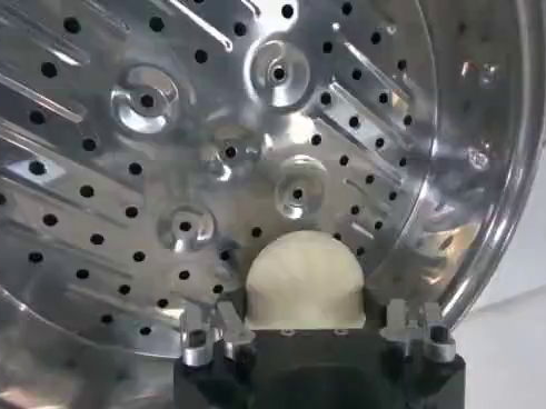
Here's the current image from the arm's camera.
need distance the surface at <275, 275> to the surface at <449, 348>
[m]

0.087 meters.

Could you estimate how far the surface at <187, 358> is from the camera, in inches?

4.7 inches.

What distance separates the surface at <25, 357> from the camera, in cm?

18.5 centimeters.

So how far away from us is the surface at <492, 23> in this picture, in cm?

17.5 centimeters.

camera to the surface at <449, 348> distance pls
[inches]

4.7 inches.

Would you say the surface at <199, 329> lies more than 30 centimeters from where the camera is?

No.

